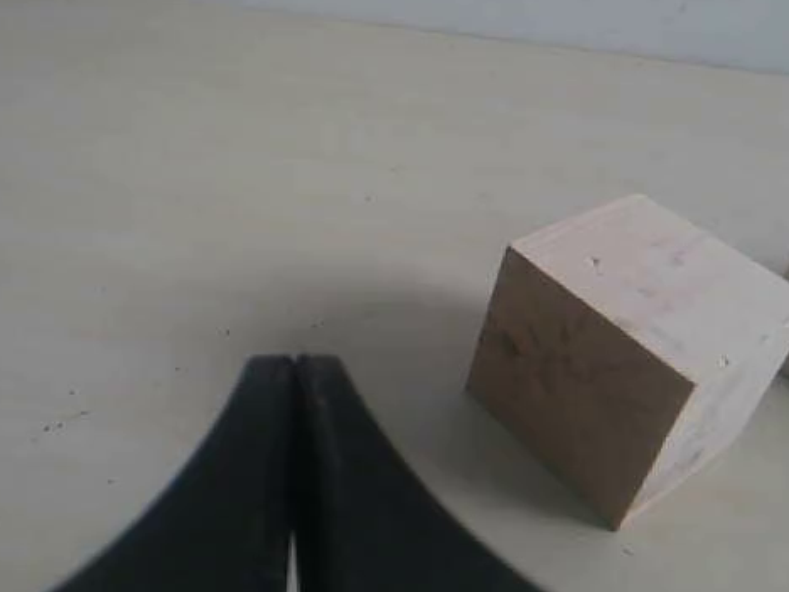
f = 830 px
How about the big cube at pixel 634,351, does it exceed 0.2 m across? no
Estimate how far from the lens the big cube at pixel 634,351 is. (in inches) about 10.3 in
